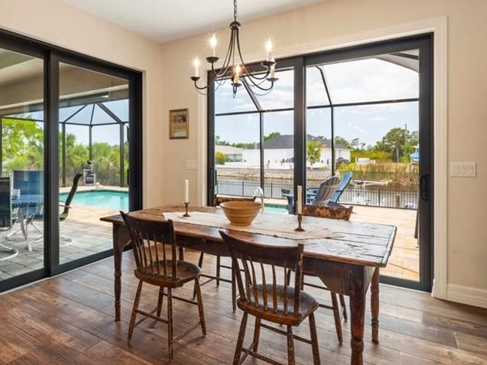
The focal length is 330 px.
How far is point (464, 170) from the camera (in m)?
2.795
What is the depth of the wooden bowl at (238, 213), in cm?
228.3
